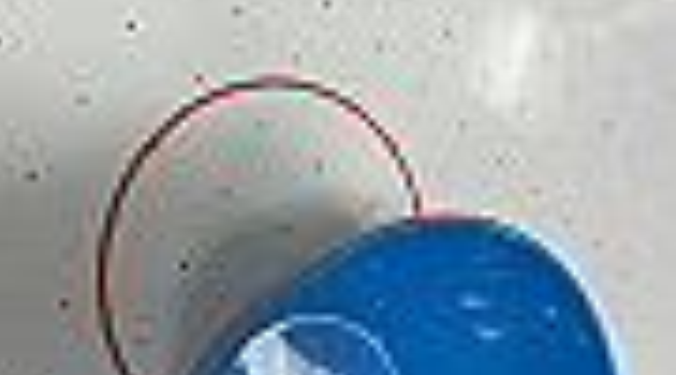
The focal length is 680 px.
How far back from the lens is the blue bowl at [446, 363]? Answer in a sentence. Measured from the camera, the blue bowl at [446, 363] is 227 millimetres away.
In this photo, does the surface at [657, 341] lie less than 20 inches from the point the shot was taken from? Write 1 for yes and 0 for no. 1
